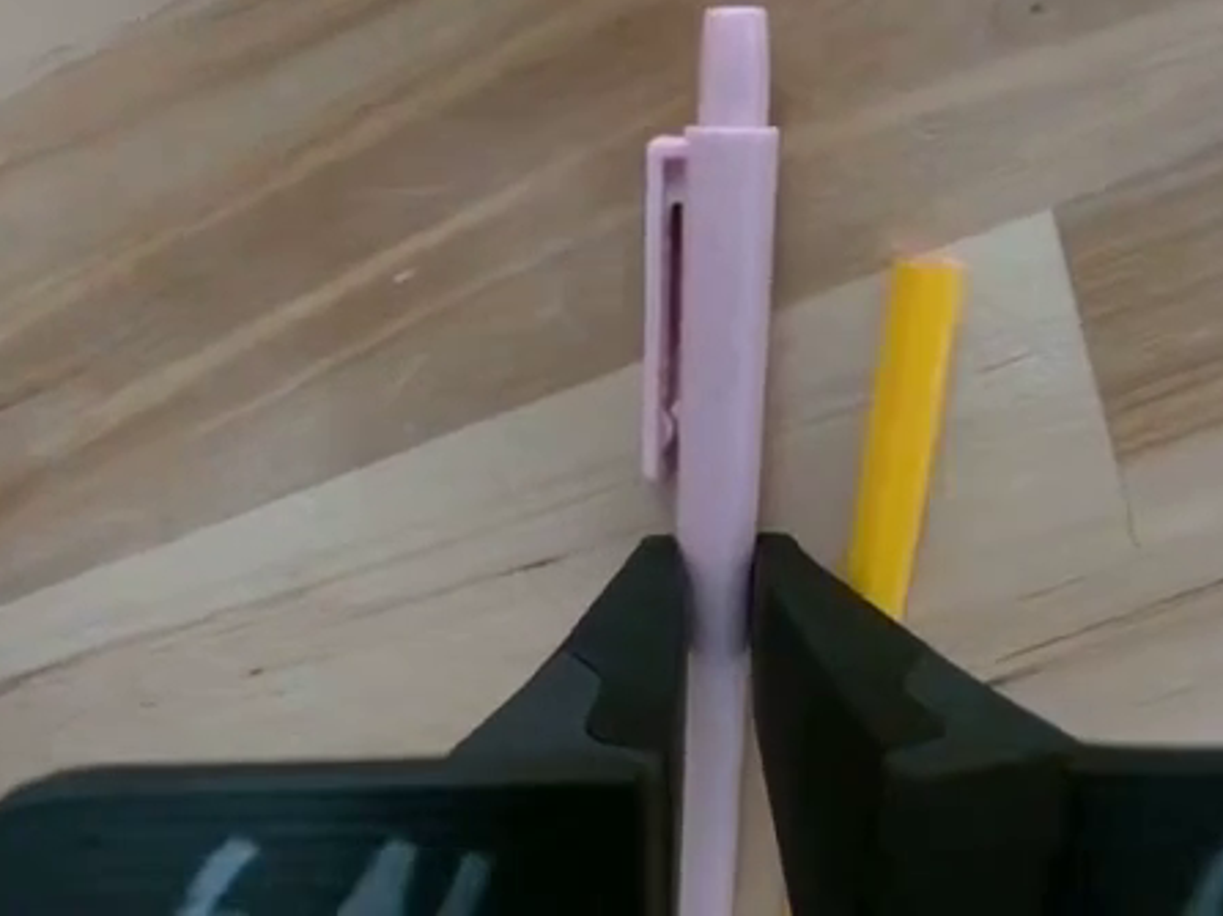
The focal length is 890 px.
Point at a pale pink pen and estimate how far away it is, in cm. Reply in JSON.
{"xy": [711, 165], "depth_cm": 9.0}
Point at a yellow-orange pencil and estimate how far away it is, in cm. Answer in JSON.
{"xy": [906, 412], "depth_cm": 9.9}
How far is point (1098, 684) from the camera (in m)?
0.113
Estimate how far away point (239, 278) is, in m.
0.101
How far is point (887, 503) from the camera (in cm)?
10.3
